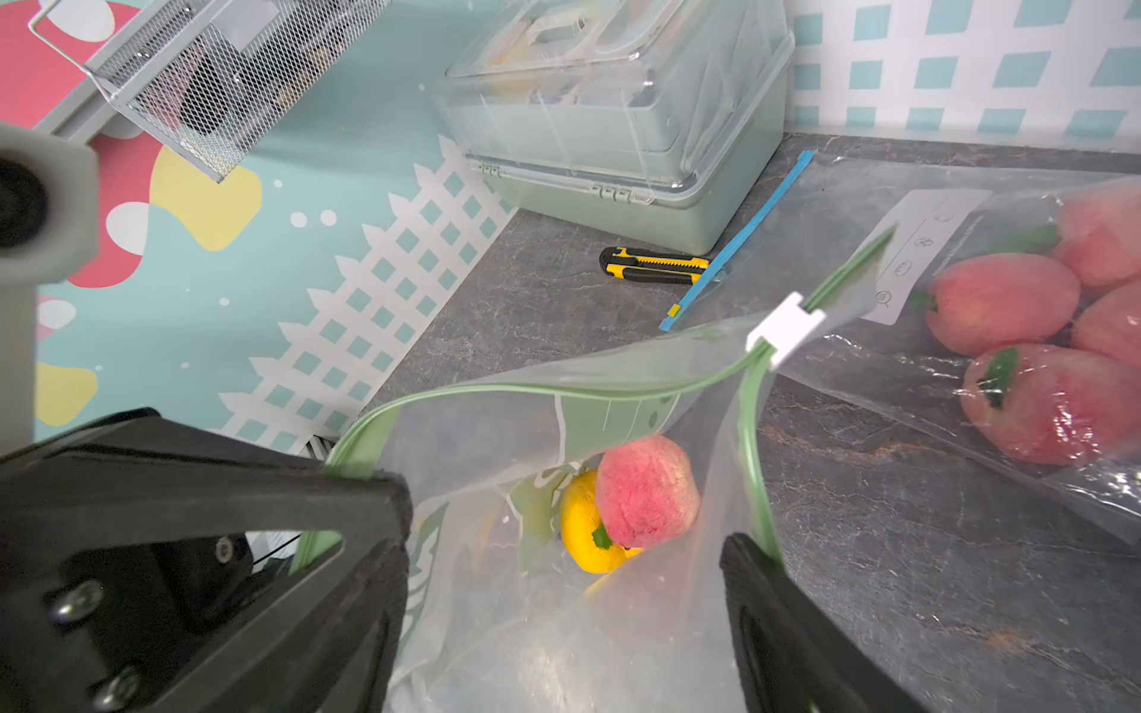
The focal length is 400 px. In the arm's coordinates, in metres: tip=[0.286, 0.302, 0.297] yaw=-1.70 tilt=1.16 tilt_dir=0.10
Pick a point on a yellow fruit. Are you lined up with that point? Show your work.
Yellow fruit: pixel (583, 525)
Going straight down, the gripper lands at: (736, 636)
Gap right in the image ≈ -0.084 m
Gap up in the image ≈ 0.064 m
Image right, in the arm's axes = (cos(yaw), sin(yaw)) = (cos(-1.70), sin(-1.70)) = (-0.129, -0.992)
Image up, in the arm's axes = (-sin(yaw), cos(yaw)) = (0.992, -0.129)
Move = gap right × image right + gap up × image up = -0.084 × (-0.129, -0.992) + 0.064 × (0.992, -0.129) = (0.074, 0.075) m
New position = tip + move = (0.286, 0.302) + (0.074, 0.075) = (0.360, 0.377) m
Distance to move = √(0.074² + 0.075²) = 0.105 m
Lined up (within 0.02 m)? 0.105 ≥ 0.02, so no
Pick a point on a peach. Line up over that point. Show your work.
Peach: pixel (646, 491)
Going straight down, the gripper lands at: (736, 636)
Gap right in the image ≈ -0.023 m
Gap up in the image ≈ 0.070 m
Image right, in the arm's axes = (cos(yaw), sin(yaw)) = (cos(-1.70), sin(-1.70)) = (-0.129, -0.992)
Image up, in the arm's axes = (-sin(yaw), cos(yaw)) = (0.992, -0.129)
Move = gap right × image right + gap up × image up = -0.023 × (-0.129, -0.992) + 0.070 × (0.992, -0.129) = (0.072, 0.014) m
New position = tip + move = (0.286, 0.302) + (0.072, 0.014) = (0.358, 0.316) m
Distance to move = √(0.072² + 0.014²) = 0.073 m
Lined up already (within 0.02 m)? 0.073 ≥ 0.02, so no
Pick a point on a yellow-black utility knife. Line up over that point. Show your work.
Yellow-black utility knife: pixel (654, 264)
Going straight down, the gripper lands at: (736, 636)
Gap right in the image ≈ -0.007 m
Gap up in the image ≈ 0.350 m
Image right, in the arm's axes = (cos(yaw), sin(yaw)) = (cos(-1.70), sin(-1.70)) = (-0.129, -0.992)
Image up, in the arm's axes = (-sin(yaw), cos(yaw)) = (0.992, -0.129)
Move = gap right × image right + gap up × image up = -0.007 × (-0.129, -0.992) + 0.350 × (0.992, -0.129) = (0.348, -0.038) m
New position = tip + move = (0.286, 0.302) + (0.348, -0.038) = (0.634, 0.264) m
Distance to move = √(0.348² + (-0.038)²) = 0.350 m
Lined up already (within 0.02 m)? 0.350 ≥ 0.02, so no
